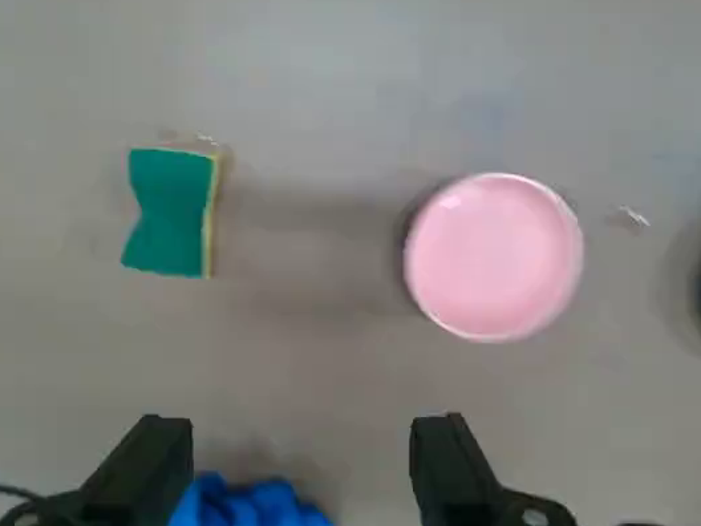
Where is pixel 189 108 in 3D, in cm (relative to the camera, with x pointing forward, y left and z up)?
(42.9, 13.6, 13.1)

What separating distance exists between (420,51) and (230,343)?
0.308m

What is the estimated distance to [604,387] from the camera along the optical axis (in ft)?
1.652

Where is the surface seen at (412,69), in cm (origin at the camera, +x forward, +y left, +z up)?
(42.7, -5.1, 16.0)

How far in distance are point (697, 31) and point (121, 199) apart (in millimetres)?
506

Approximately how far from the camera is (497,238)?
44.7 cm

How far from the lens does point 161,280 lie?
0.465m

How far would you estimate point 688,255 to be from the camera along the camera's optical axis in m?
0.474

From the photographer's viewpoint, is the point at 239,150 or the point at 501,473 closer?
the point at 239,150

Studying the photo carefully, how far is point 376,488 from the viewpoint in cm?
52.4

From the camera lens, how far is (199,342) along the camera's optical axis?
0.480 m

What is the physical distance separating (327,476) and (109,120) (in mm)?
394

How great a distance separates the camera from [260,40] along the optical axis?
418mm

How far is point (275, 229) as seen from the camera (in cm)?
45.6

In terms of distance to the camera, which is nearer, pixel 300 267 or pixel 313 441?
pixel 300 267

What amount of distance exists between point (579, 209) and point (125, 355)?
43.9 centimetres

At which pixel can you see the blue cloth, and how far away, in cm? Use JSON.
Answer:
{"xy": [248, 524], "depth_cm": 46.8}
